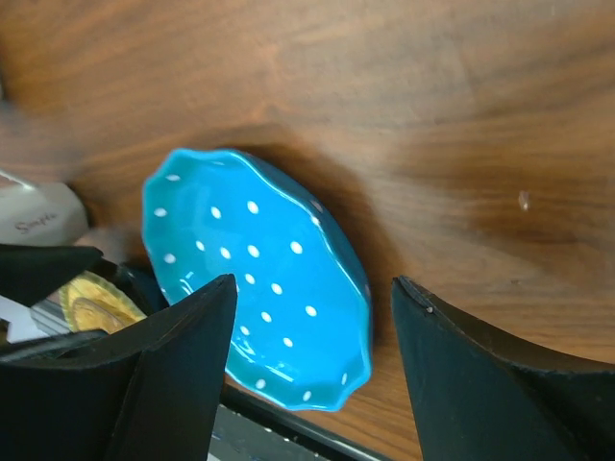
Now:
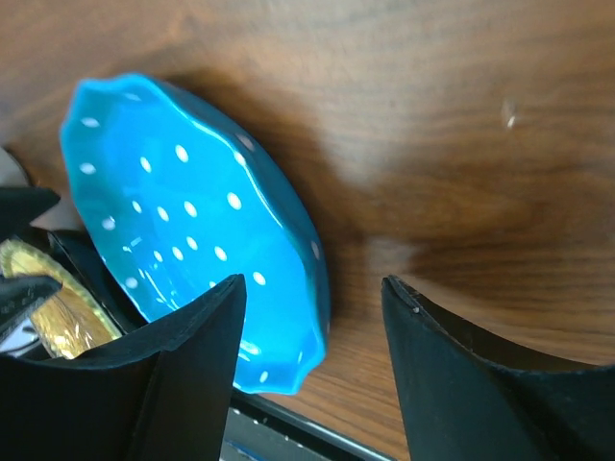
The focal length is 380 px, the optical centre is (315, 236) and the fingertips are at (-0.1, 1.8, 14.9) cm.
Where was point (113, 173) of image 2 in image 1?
[183, 217]
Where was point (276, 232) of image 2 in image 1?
[332, 274]
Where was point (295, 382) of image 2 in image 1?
[338, 400]
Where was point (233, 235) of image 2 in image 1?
[292, 274]
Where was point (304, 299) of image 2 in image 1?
[352, 327]
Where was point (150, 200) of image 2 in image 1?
[214, 241]
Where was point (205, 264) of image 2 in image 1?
[260, 297]
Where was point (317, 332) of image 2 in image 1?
[365, 356]
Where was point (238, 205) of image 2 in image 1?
[300, 250]
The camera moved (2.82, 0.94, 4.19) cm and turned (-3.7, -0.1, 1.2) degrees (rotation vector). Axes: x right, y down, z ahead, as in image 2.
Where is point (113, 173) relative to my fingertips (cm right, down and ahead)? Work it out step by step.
Match in image 1: (183, 217)
Lens distortion: small
With the camera's turn undone = (183, 217) rotated by (3.7, 0.1, -1.2) degrees = (182, 195)
Parallax in x = 182 - 113 = 69 px
Pixels from centre = 182 - 315 = -133 px
Depth = (focal length * move right - pixels from centre * move ahead) / parallax = (380 * 2.82 - (-133) * 4.19) / 69 = (1071.6 - (-557.27)) / 69 = 1628.87 / 69 = 23.6 cm
Right of the camera: about -12.7 cm
Down from the camera: about -4.0 cm
Offset = (right, down, depth) - fingertips = (-12.7, -4.0, 23.6) - (-0.1, 1.8, 14.9) = (-12.6, -5.8, 8.7) cm
Between the fingers? no
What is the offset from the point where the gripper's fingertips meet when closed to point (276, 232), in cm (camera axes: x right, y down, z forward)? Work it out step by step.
Match in image 1: (332, 274)
Lens distortion: small
With the camera's turn undone = (332, 274) rotated by (3.7, 0.1, -1.2) degrees = (333, 249)
Parallax in x = 333 - 276 = 57 px
Pixels from centre = 333 - 315 = 18 px
Depth = (focal length * move right - pixels from centre * move ahead) / parallax = (380 * 2.82 - 18 * 4.19) / 57 = (1071.6 - 75.42) / 57 = 996.18 / 57 = 17.5 cm
Right of the camera = (x - centre x) * depth / focal length = (276 - 315) * 17.5 / 380 = -1.8 cm
Down from the camera = (y - centre y) * depth / focal length = (232 - 236) * 17.5 / 380 = -0.2 cm
Offset = (right, down, depth) - fingertips = (-1.8, -0.2, 17.5) - (-0.1, 1.8, 14.9) = (-1.7, -2.0, 2.6) cm
Between the fingers? no
